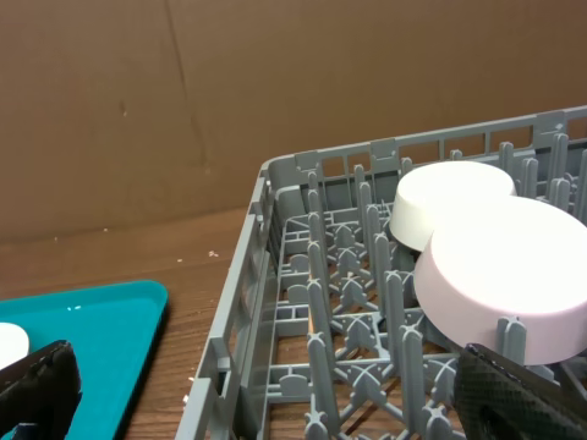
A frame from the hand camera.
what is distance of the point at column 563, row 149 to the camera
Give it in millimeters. 473 mm or so.
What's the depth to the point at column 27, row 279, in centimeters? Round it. Roughly 56 cm from the viewpoint.
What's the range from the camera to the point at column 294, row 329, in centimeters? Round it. 36 cm.
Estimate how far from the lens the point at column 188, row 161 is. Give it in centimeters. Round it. It's 62 cm away.
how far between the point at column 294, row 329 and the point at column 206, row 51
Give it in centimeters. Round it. That's roughly 40 cm.
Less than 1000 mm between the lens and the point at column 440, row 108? yes
